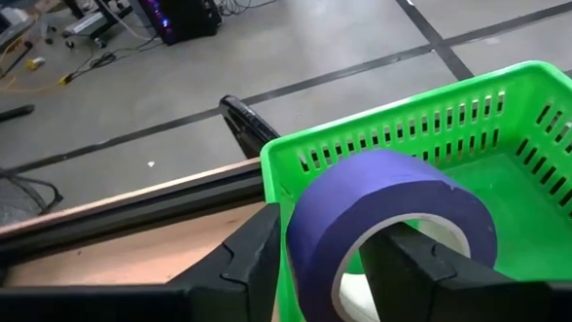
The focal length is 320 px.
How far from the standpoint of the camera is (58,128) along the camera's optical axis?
7.224 ft

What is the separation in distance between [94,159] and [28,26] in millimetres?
2977

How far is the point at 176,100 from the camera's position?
1.993m

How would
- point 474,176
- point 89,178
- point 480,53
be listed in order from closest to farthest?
point 474,176
point 480,53
point 89,178

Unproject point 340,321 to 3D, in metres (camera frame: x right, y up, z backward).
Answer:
(0.017, -0.049, -0.095)

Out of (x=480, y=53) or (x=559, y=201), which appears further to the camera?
(x=480, y=53)

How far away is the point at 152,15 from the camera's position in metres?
2.348

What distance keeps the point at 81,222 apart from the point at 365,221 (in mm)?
240

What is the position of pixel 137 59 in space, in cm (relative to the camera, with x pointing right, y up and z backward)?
(-120.1, 82.0, -257.1)

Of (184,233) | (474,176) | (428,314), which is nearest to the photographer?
(428,314)

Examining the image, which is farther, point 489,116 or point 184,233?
point 184,233

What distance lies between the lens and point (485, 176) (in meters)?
0.188

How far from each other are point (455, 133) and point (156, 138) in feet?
5.962

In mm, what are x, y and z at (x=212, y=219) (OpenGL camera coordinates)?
(-54, -43, -235)

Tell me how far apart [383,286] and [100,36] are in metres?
3.763

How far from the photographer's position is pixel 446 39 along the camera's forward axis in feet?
5.344

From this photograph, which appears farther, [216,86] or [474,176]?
[216,86]

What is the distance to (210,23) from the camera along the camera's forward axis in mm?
2369

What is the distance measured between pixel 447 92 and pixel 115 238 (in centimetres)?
25.3

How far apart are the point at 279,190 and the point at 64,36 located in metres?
4.122

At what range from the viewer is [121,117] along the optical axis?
2.058 meters

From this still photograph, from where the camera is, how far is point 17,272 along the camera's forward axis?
9.70 inches

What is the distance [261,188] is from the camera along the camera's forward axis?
225mm
